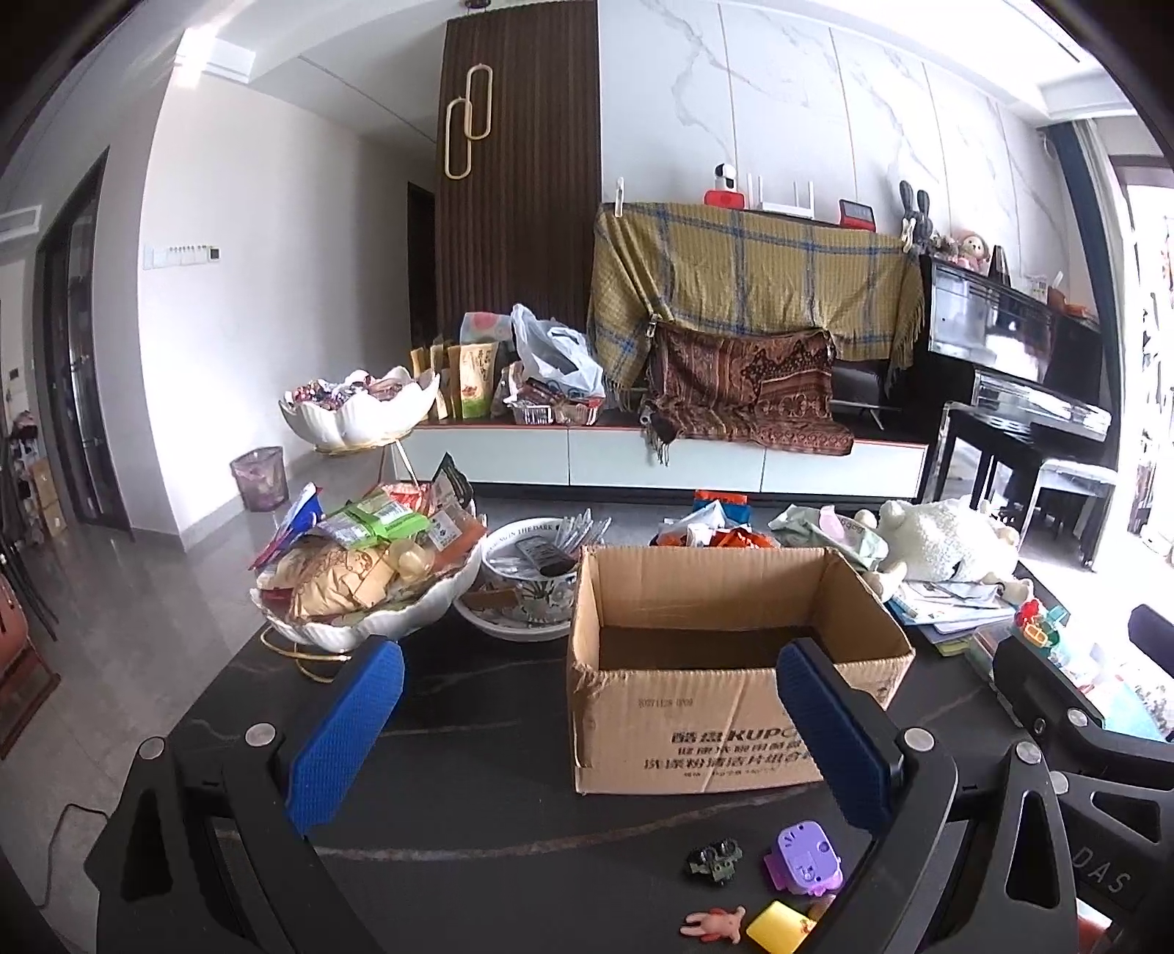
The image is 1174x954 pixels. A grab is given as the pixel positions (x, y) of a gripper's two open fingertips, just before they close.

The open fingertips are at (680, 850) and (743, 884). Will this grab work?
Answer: Yes

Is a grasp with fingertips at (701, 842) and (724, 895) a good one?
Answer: Yes

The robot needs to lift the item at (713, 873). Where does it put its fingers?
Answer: [[681, 849], [745, 879]]

